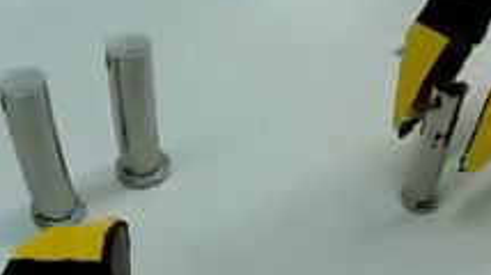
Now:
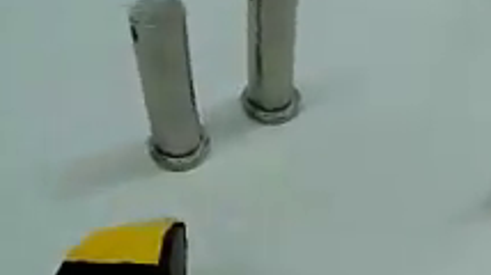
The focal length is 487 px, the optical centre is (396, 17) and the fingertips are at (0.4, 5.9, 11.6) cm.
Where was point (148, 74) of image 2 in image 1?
[20, 142]
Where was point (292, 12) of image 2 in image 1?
[149, 81]
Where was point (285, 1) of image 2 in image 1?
[142, 70]
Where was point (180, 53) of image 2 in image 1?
[46, 123]
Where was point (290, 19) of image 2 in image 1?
[148, 87]
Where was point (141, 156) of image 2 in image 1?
[24, 220]
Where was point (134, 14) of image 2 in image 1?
[1, 85]
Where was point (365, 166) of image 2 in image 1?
[231, 224]
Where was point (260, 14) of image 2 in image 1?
[120, 84]
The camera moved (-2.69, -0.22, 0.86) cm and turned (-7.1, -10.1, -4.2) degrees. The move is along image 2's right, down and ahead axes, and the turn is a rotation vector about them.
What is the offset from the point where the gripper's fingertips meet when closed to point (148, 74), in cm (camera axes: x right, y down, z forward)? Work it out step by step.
Same point in image 1: (20, 142)
Lens distortion: too large to triangulate
Depth ≈ 14.7 cm
Right of the camera ≈ -8.3 cm
Down from the camera ≈ 1.9 cm
From the fingertips = (right, down, depth) − fingertips = (-8.3, 1.9, 14.7) − (0.4, 5.9, 11.6) = (-8.7, -4.0, 3.1) cm
Between the fingers? no
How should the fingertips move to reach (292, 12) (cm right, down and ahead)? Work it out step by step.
Same point in image 1: (149, 81)
Lens distortion: too large to triangulate
Depth ≈ 18.2 cm
Right of the camera = (x − centre x) × depth ÷ focal length = (292 − 396) × 18.2 ÷ 487 = -3.9 cm
Down from the camera = (y − centre y) × depth ÷ focal length = (12 − 17) × 18.2 ÷ 487 = -0.2 cm
From the fingertips = (right, down, depth) − fingertips = (-3.9, -0.2, 18.2) − (0.4, 5.9, 11.6) = (-4.3, -6.1, 6.6) cm
Between the fingers? no
